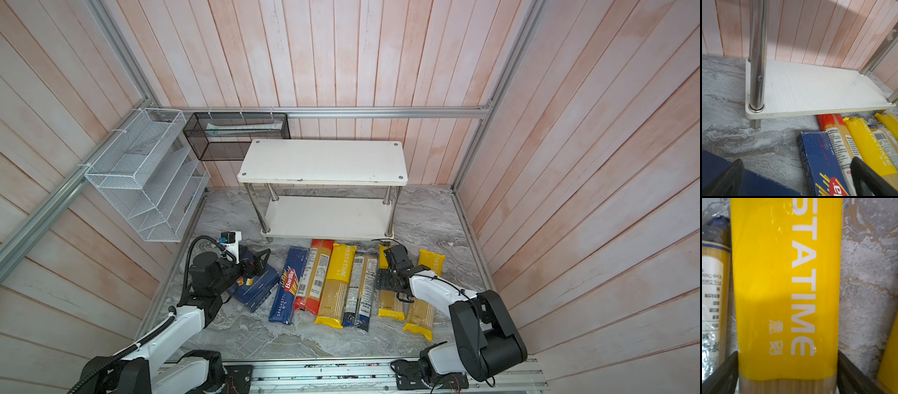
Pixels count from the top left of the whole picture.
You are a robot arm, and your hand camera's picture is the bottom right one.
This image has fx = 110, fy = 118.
gripper line-up move for the yellow bag at (786, 274): 0 inches right, then 3 inches up
